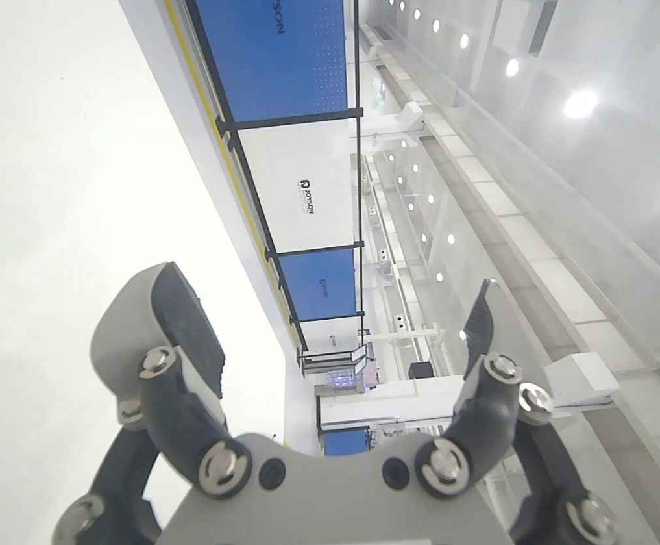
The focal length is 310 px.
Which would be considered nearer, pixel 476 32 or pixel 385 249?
pixel 476 32

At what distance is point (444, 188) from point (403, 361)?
3.179 m

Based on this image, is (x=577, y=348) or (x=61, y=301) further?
(x=577, y=348)

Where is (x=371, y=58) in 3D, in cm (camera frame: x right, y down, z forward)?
(96.5, -496.6, 662.6)

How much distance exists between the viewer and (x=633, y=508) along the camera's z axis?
2698 mm

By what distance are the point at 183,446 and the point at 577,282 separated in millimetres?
4511

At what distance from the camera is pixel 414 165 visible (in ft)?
19.791

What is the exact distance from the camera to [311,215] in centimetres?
270.5

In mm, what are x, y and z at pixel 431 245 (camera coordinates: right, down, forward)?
(1983, -518, 5636)

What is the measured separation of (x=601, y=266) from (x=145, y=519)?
4.368 meters

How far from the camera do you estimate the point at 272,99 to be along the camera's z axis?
206.3cm

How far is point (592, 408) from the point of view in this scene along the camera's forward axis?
3.081 m

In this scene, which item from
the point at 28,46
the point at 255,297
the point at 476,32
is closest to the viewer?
the point at 28,46

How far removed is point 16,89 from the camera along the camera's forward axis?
200 mm

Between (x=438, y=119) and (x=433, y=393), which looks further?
(x=438, y=119)

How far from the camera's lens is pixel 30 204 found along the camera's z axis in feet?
0.678

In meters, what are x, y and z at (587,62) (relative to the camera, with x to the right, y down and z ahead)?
(2.577, -2.105, 2.785)

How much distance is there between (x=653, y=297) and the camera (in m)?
2.729

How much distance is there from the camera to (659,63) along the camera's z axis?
87.23 inches

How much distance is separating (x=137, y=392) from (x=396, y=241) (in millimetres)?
6192

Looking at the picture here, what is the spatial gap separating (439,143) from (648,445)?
4.792 m

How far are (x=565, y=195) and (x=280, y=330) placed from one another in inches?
147.42

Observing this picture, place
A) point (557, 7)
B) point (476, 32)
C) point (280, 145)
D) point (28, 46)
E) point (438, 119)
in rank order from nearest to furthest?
point (28, 46)
point (280, 145)
point (557, 7)
point (476, 32)
point (438, 119)
